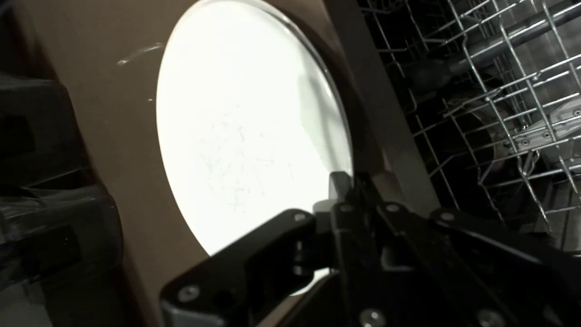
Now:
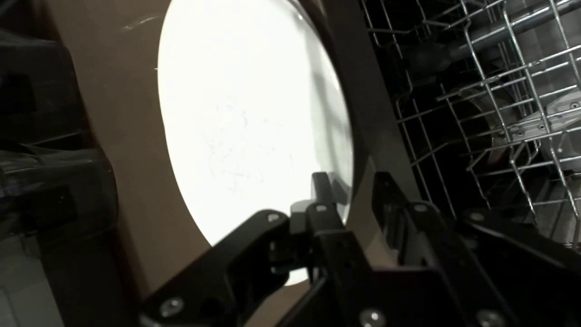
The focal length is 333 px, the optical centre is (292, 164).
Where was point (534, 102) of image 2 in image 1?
[535, 112]
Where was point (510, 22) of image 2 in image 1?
[507, 36]
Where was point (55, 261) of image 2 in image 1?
[59, 304]
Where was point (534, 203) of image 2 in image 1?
[547, 212]
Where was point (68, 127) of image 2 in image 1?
[68, 165]
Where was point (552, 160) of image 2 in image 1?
[561, 168]
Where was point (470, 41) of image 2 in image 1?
[469, 55]
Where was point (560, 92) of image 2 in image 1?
[562, 101]
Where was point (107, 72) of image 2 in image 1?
[107, 109]
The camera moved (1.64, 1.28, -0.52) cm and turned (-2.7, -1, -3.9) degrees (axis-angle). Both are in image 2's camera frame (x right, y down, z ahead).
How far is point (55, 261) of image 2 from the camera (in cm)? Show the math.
Match in image 1: (59, 304)
Lens distortion: small
With the camera's turn undone = (59, 304) rotated by (2.7, 1, 3.9) degrees = (63, 269)
Disparity in x = 63 − 55 = 8 px, too small to triangulate
Depth ≈ 58.1 cm
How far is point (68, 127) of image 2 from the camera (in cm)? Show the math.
Match in image 1: (68, 165)
Lens distortion: small
With the camera's turn undone = (68, 165) rotated by (2.7, 1, 3.9) degrees = (77, 134)
Disparity in x = 77 − 68 = 9 px, too small to triangulate
Depth ≈ 55.5 cm
